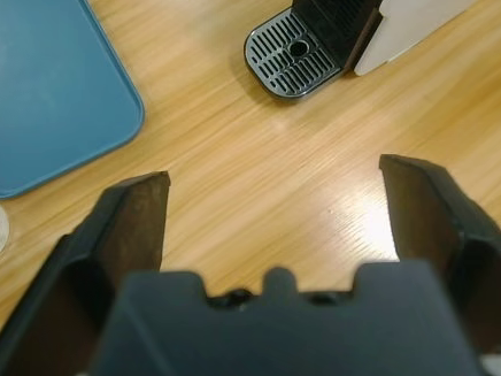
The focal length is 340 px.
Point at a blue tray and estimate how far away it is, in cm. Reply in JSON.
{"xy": [33, 93], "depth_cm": 33.1}
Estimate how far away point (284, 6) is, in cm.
37.2
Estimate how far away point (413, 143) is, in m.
0.358
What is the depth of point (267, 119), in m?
0.349
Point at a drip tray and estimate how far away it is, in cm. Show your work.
Pixel: (291, 62)
Edges: (263, 24), (312, 90)
Size in the image = sqrt((312 - 263)^2 + (90 - 24)^2) = 82 px
Real size ≈ 8.3 cm
Depth = focal length * real size / size in the image = 340 * 8.3 / 82 = 34.4 cm
